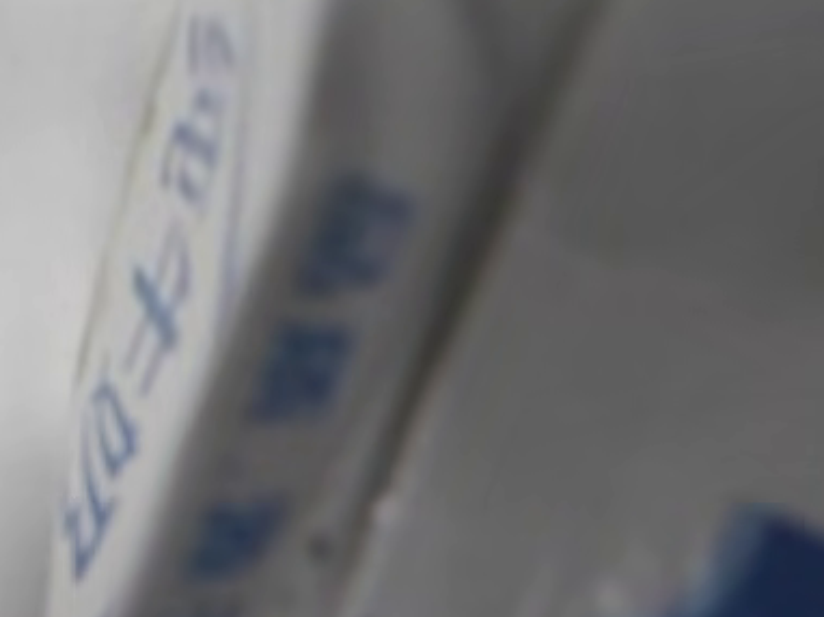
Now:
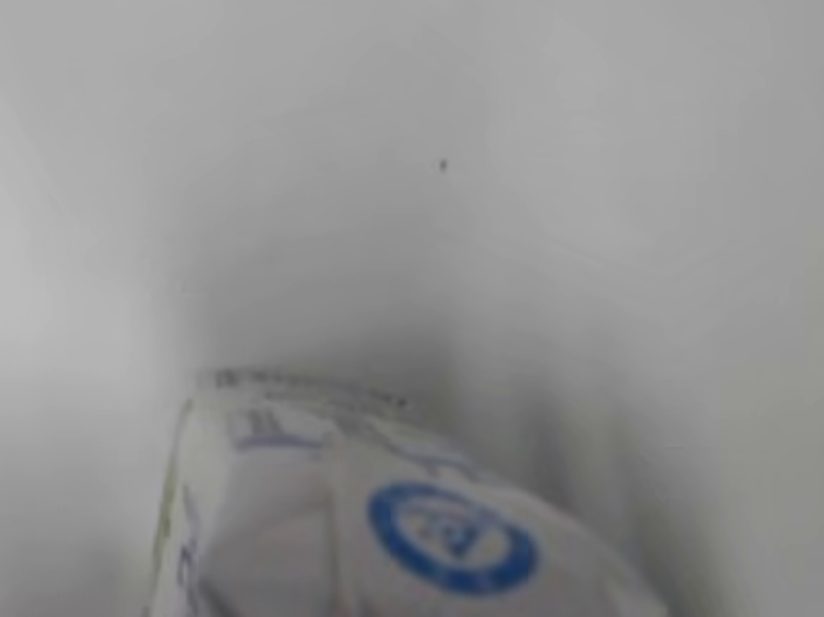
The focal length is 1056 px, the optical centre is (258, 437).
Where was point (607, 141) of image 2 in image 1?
out of view
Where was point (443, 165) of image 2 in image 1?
out of view
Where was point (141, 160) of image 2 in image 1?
out of view
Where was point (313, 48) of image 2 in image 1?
out of view
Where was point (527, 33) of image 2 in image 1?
out of view
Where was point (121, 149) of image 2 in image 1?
out of view
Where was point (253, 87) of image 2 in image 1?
out of view
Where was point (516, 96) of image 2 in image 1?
out of view
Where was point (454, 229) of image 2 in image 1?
out of view
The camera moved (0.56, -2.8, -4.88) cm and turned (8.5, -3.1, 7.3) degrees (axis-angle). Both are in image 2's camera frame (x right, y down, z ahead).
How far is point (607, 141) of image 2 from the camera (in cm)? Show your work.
Same point in image 1: out of view, so can't triangulate
Estimated depth ≈ 18.5 cm
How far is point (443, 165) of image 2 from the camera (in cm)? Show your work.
Same point in image 1: out of view, so can't triangulate
Estimated depth ≈ 18.5 cm
